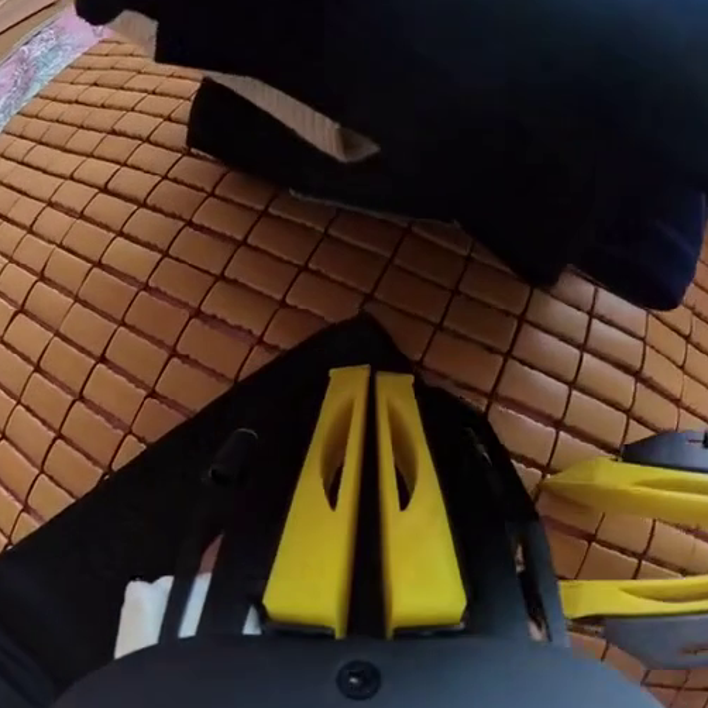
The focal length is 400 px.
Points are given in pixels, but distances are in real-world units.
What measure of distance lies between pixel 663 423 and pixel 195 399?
0.860ft

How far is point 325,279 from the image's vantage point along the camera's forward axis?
0.697 ft

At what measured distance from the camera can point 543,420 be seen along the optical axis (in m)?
0.187

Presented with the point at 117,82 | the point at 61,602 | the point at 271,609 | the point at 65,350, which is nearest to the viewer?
the point at 271,609

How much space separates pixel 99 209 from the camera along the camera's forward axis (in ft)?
0.751

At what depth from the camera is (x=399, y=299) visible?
208mm

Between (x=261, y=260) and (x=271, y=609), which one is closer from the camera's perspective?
(x=271, y=609)

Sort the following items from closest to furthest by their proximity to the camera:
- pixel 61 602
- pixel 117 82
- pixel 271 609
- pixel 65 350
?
1. pixel 271 609
2. pixel 61 602
3. pixel 65 350
4. pixel 117 82

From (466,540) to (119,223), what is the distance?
0.264 metres

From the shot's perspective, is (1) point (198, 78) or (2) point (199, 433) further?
(1) point (198, 78)

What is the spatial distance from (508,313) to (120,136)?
308 millimetres

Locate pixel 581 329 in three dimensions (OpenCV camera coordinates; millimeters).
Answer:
(129, -15, 202)

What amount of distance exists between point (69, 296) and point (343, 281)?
6.79 inches

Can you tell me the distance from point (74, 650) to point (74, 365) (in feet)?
0.529

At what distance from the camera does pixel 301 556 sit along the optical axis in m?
0.068

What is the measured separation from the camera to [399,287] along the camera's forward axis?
210 mm

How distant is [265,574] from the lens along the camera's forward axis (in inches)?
2.53

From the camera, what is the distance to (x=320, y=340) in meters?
0.196

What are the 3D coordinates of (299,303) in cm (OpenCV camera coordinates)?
(-2.9, -2.6, 20.9)

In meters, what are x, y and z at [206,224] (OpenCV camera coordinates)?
(-0.089, -0.078, 0.224)

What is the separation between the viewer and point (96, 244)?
0.723 feet

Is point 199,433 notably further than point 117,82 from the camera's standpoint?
No

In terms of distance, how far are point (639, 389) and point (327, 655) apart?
22.3 centimetres
